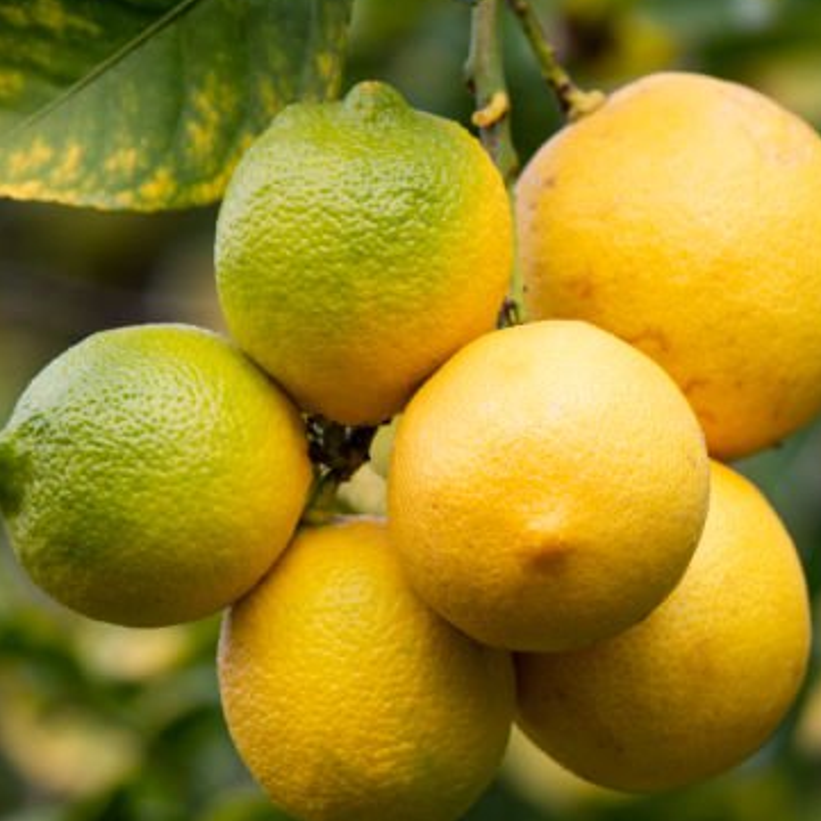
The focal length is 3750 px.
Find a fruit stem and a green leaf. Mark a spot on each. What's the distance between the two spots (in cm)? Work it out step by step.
Fruit stem: at (490, 89), depth ≈ 68.5 cm
Green leaf: at (151, 26), depth ≈ 68.7 cm
Difference across the image ≈ 6.3 cm
Depth difference = 68.7 - 68.5 = 0.2 cm
Distance = sqrt(difference across the image^2 + depth difference^2) = sqrt(6.3^2 + 0.2^2) = 6.3 cm
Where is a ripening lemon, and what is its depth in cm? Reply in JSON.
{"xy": [706, 246], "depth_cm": 68.0}
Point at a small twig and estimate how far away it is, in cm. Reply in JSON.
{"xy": [549, 53], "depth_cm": 69.0}
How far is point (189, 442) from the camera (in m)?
0.635
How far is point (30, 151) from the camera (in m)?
0.676
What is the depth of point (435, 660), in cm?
65.0
